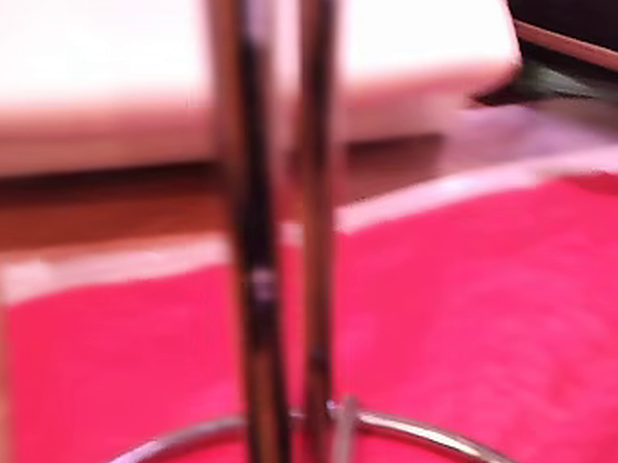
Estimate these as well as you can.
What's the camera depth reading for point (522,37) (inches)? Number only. 12.9
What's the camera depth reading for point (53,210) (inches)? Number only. 10.7
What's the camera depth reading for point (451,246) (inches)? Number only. 9.6
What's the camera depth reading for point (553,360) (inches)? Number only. 8.0
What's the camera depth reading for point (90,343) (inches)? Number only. 8.3
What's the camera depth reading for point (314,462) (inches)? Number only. 6.9
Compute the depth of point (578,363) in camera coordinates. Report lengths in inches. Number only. 8.0
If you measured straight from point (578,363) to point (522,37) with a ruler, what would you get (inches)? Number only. 6.6
